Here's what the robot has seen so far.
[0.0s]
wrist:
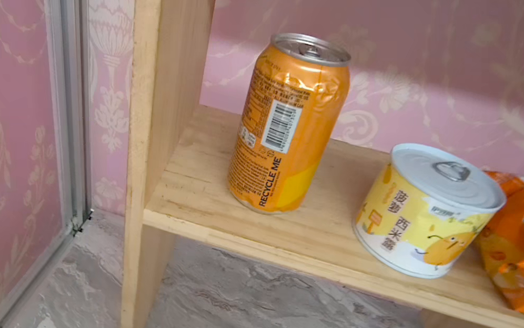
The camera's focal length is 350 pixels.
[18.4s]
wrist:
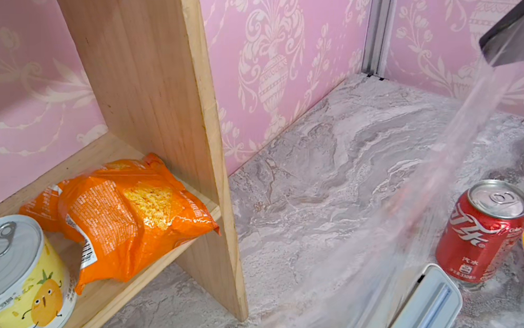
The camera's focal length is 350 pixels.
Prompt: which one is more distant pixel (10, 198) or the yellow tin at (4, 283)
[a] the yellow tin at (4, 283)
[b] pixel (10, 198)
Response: b

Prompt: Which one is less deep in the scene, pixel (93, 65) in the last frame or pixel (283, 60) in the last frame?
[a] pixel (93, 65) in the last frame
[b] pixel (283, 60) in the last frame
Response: a

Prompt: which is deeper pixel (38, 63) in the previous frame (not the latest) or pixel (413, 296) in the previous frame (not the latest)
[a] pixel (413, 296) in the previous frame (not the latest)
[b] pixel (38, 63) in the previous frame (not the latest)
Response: b

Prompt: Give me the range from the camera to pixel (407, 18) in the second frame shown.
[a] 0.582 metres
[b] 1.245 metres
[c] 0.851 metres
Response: c

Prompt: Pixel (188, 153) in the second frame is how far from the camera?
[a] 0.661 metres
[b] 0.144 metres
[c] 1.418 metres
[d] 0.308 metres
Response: d

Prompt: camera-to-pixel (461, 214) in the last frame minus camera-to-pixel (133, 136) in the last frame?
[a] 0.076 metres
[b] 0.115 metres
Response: a

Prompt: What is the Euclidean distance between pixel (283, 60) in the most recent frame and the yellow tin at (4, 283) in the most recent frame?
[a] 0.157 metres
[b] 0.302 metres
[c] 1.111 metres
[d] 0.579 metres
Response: d

